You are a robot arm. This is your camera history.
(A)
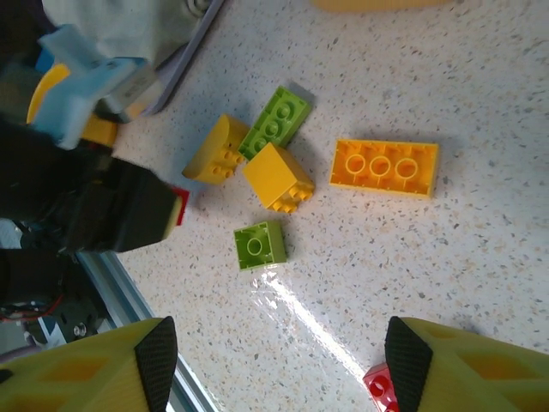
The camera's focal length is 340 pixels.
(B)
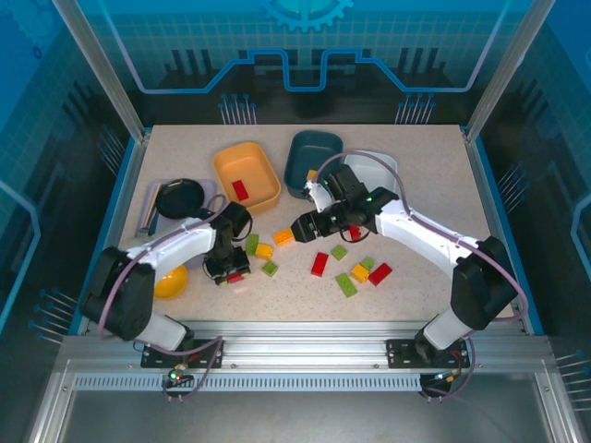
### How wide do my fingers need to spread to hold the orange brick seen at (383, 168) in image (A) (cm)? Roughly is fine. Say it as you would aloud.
three centimetres

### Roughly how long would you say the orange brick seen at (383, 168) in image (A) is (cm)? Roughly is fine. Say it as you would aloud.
six centimetres

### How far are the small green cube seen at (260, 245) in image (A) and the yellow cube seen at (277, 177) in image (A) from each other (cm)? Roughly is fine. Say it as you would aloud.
six centimetres

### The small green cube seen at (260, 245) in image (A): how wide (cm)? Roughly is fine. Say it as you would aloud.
four centimetres

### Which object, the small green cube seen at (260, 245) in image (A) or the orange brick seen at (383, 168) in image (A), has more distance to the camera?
the small green cube

